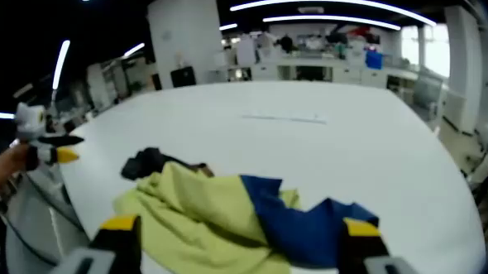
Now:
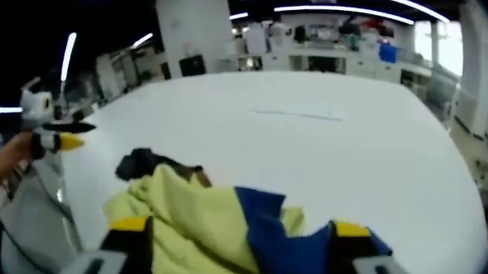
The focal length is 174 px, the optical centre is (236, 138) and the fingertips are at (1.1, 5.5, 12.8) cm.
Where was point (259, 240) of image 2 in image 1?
[265, 214]
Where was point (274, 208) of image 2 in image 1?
[273, 189]
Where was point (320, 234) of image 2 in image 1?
[315, 210]
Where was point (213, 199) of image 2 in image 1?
[222, 186]
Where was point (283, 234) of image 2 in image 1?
[283, 207]
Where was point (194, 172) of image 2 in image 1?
[199, 168]
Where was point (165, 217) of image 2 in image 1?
[176, 206]
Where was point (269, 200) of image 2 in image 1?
[269, 184]
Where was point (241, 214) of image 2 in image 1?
[246, 195]
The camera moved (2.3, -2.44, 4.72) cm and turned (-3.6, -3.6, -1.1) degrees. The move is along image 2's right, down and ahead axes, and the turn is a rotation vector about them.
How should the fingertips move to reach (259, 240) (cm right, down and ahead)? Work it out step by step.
In image 1: (265, 214)
Lens distortion: too large to triangulate
Depth by eye: about 15.1 cm
Right of the camera: about 2.3 cm
Down from the camera: about 10.1 cm
Offset = (right, down, depth) - fingertips = (2.3, 10.1, 15.1) - (1.1, 5.5, 12.8) = (1.2, 4.6, 2.3) cm
Would the fingertips close on that exact spot? no
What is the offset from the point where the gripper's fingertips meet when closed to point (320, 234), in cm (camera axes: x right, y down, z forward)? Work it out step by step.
In image 1: (315, 210)
Lens distortion: too large to triangulate
Depth by eye: about 17.8 cm
Right of the camera: about 10.7 cm
Down from the camera: about 12.2 cm
Offset = (right, down, depth) - fingertips = (10.7, 12.2, 17.8) - (1.1, 5.5, 12.8) = (9.6, 6.7, 5.0) cm
Would the fingertips close on that exact spot? no
